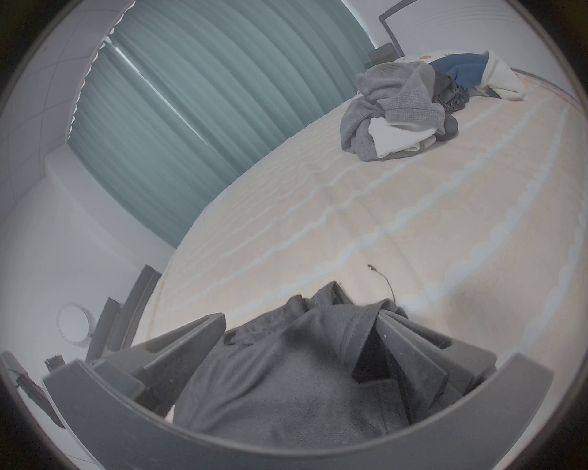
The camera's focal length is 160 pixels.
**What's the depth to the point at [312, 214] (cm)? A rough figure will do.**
It's about 25 cm away.

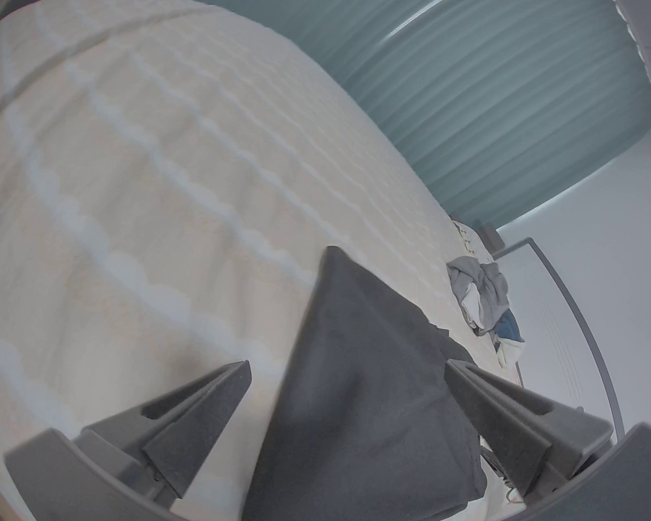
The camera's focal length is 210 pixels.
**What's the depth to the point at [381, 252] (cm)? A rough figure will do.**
It's about 29 cm away.

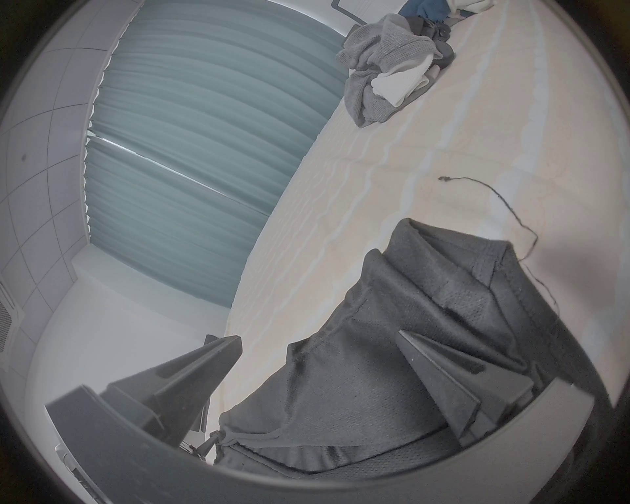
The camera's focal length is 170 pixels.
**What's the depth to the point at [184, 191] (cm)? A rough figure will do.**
It's about 131 cm away.

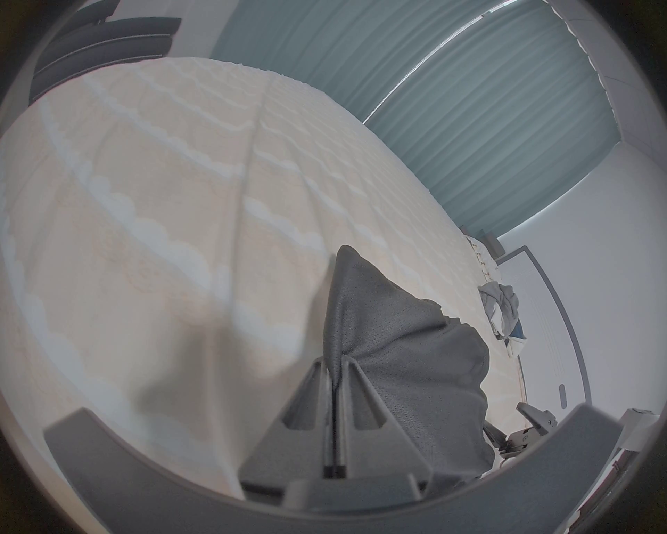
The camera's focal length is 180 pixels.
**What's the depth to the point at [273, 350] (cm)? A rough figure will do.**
It's about 9 cm away.

